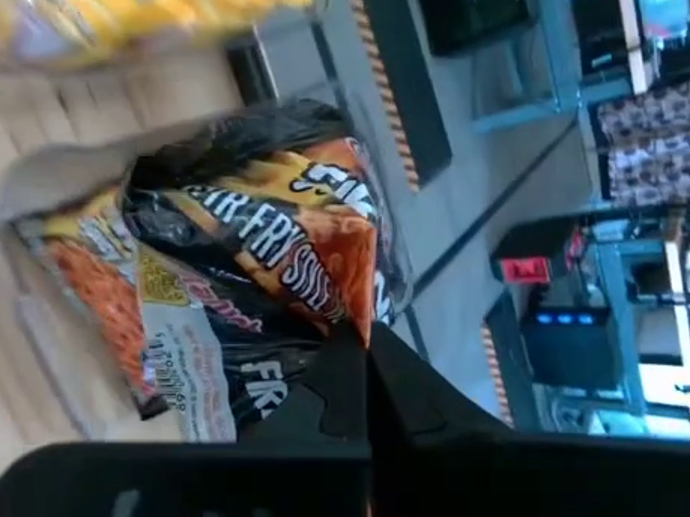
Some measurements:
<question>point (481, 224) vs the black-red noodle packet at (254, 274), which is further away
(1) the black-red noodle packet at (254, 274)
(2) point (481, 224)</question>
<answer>(2) point (481, 224)</answer>
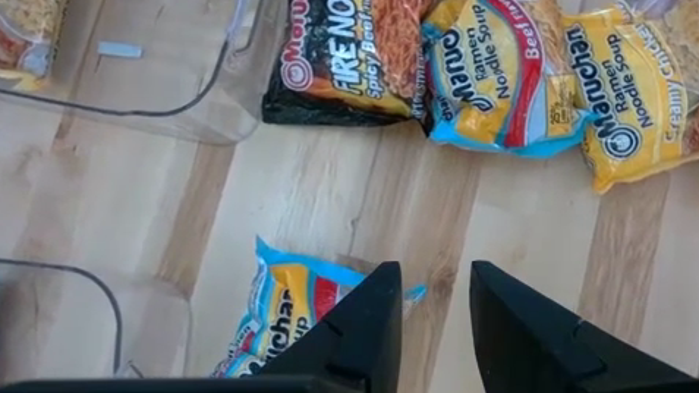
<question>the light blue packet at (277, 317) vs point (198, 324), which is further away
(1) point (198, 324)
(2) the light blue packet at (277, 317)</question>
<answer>(1) point (198, 324)</answer>
